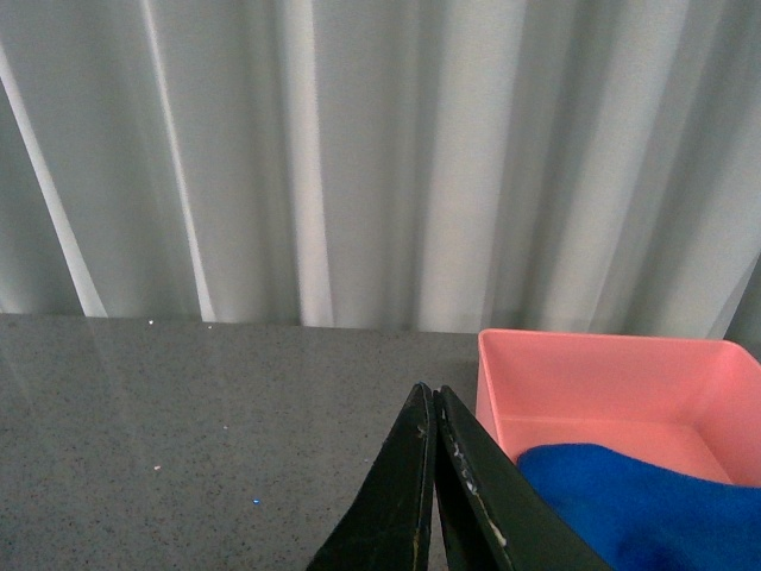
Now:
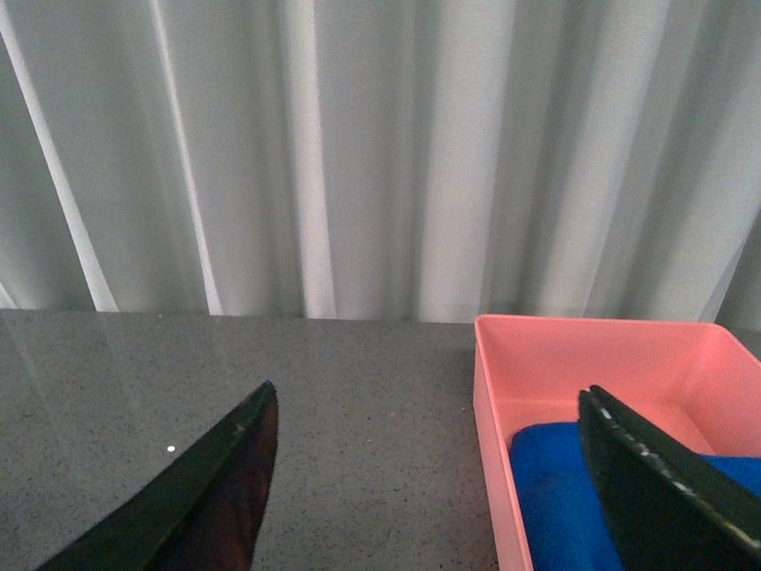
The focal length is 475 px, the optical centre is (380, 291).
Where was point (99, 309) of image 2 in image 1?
[87, 314]
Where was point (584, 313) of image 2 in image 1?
[590, 324]
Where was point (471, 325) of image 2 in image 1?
[473, 336]
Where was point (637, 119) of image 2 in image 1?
[651, 125]
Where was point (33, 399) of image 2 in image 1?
[14, 411]
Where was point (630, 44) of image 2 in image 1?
[646, 46]
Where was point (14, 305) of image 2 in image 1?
[1, 309]
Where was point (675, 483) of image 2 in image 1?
on the gripper
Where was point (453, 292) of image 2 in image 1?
[455, 301]
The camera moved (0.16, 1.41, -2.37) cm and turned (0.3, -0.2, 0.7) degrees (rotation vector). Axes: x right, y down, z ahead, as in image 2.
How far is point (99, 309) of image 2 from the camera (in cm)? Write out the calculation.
Same point in image 1: (87, 314)
Lens distortion: small
Without the rotation = (87, 314) rotated by (-0.3, 0.2, -0.7) degrees = (90, 320)
Parallax in y = 320 - 309 = 11 px
Pixels from centre = 320 - 291 = 29 px
Depth = (focal length * move down - pixels from centre * move ahead) / parallax = (475 * 1.41 - 29 * (-2.37)) / 11 = (669.75 - (-68.73)) / 11 = 738.48 / 11 = 67.1 cm
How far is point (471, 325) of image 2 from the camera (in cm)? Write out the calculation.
Same point in image 1: (473, 336)
Lens distortion: small
Without the rotation = (473, 336) rotated by (-0.3, 0.2, -0.7) degrees = (475, 337)
Parallax in y = 337 - 325 = 12 px
Pixels from centre = 337 - 291 = 46 px
Depth = (focal length * move down - pixels from centre * move ahead) / parallax = (475 * 1.41 - 46 * (-2.37)) / 12 = (669.75 - (-109.02)) / 12 = 778.77 / 12 = 64.9 cm
